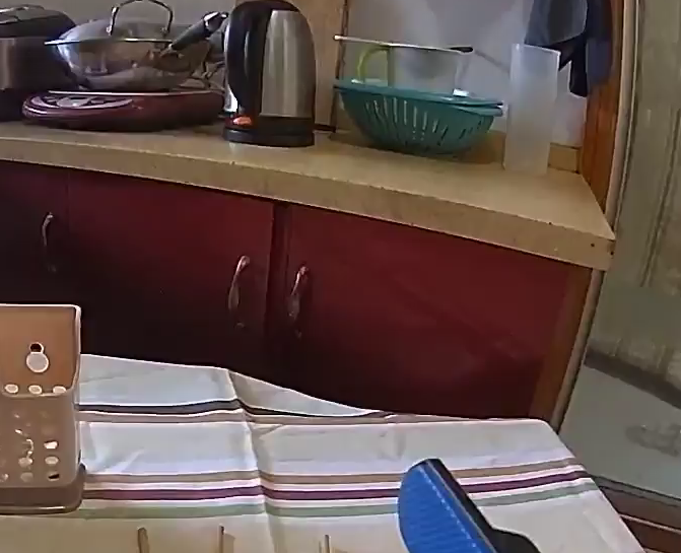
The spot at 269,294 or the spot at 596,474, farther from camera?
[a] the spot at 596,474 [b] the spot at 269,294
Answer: a
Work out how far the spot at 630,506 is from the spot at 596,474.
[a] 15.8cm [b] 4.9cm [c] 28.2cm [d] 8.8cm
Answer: a
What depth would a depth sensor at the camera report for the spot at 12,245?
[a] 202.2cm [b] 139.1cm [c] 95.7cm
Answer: c
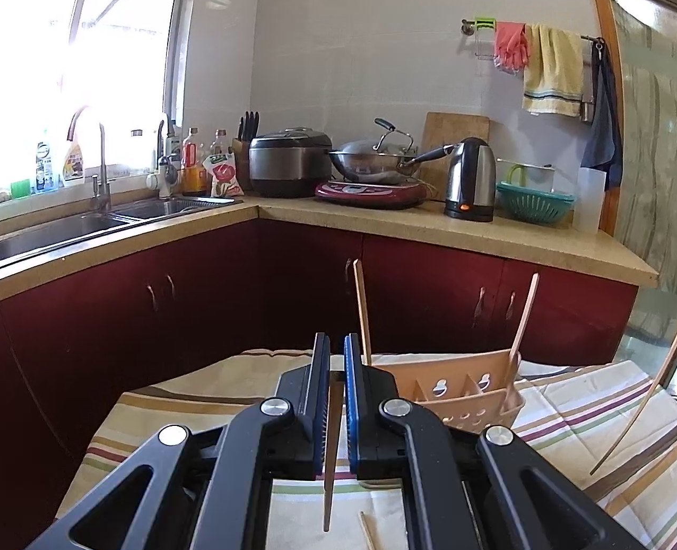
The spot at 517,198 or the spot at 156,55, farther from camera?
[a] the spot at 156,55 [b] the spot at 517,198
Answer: a
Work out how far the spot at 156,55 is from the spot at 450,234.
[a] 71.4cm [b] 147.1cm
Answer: b
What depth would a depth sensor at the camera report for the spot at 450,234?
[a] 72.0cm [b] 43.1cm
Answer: a
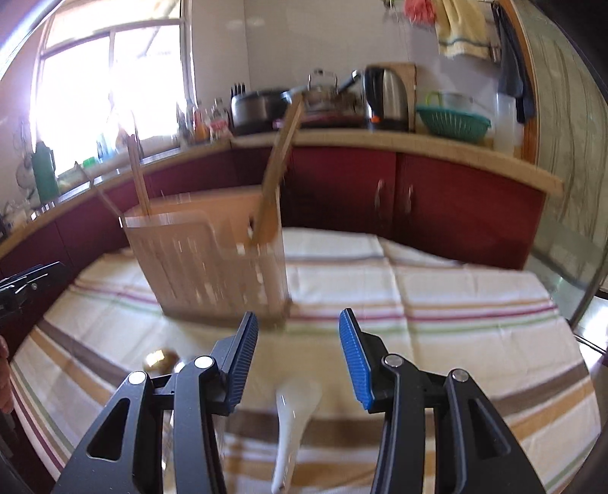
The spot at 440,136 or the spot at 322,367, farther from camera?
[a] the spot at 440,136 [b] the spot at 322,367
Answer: a
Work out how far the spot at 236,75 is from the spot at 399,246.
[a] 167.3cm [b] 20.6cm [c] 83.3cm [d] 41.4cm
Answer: a
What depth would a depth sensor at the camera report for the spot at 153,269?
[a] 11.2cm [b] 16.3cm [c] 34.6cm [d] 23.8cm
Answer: d
